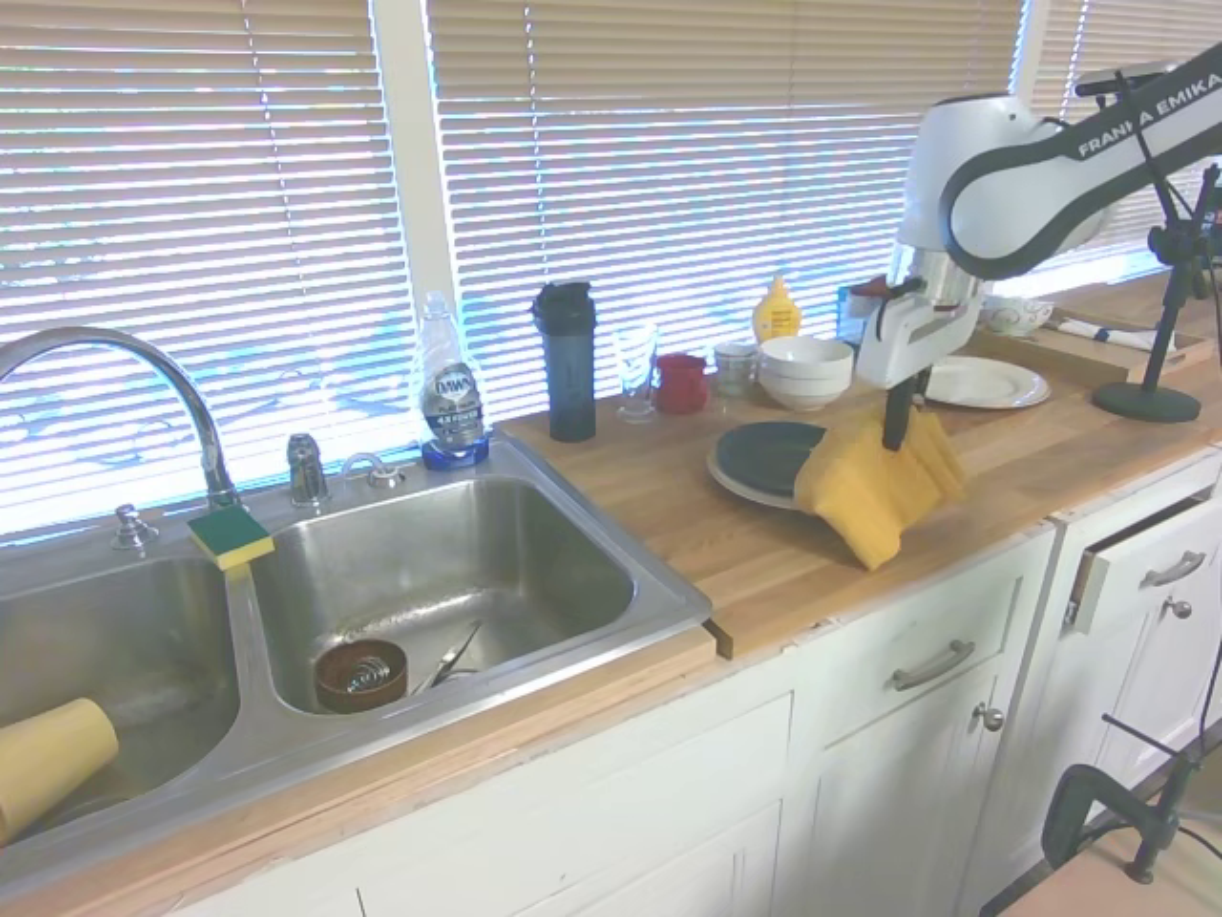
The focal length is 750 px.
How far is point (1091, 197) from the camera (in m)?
0.544
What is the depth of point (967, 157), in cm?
66.6
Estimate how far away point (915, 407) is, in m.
0.824
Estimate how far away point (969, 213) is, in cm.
59.2
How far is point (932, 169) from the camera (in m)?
0.684
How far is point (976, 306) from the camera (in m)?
0.817
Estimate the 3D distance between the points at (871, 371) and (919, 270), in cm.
10.5
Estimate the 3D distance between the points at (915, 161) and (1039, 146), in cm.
15.2
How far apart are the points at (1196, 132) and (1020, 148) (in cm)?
10.7
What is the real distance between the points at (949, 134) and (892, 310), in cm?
15.7
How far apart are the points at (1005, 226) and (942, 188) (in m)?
0.126
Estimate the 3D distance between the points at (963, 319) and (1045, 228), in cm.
25.1
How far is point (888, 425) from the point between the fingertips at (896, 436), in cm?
2.0
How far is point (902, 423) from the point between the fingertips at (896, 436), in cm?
2.8
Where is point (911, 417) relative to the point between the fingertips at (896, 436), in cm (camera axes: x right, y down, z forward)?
1.0, -2.0, -1.8
